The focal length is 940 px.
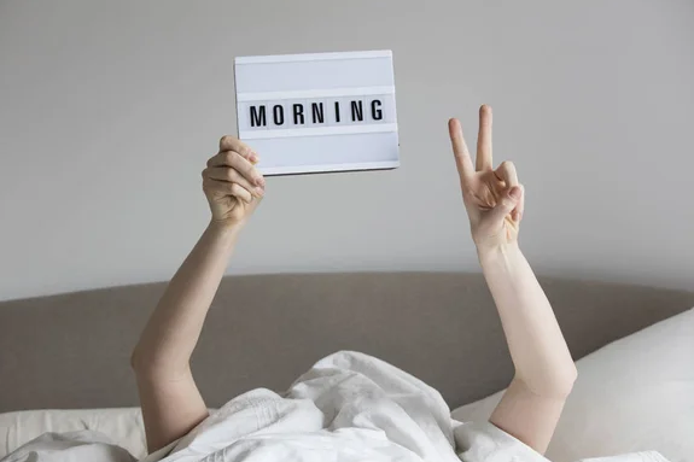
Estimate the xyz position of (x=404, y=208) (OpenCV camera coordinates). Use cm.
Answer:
(13, -5, 208)

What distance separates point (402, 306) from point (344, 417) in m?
0.70

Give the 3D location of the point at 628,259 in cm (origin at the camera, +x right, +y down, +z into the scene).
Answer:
(61, 6, 204)

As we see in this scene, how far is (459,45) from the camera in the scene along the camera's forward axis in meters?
2.06

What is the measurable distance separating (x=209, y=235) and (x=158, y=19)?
2.89ft

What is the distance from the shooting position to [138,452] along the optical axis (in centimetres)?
169

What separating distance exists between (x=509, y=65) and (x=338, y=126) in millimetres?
751

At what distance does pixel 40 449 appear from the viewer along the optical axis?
4.49 ft

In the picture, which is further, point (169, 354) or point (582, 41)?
point (582, 41)

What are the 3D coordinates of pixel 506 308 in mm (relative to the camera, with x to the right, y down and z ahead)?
(228, 110, 1339)

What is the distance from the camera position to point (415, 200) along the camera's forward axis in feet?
6.82

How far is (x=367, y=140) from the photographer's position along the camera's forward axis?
1.43 metres

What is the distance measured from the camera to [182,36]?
2082 millimetres

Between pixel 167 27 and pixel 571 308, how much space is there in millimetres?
1069

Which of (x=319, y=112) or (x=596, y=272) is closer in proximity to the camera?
(x=319, y=112)

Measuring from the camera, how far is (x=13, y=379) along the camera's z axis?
6.51 feet

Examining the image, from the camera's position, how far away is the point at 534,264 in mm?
2068

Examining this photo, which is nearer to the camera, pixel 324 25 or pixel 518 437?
pixel 518 437

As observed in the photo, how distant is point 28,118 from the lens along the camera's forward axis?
2.11 meters

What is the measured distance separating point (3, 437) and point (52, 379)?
0.28 m

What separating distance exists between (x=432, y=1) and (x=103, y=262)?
94cm
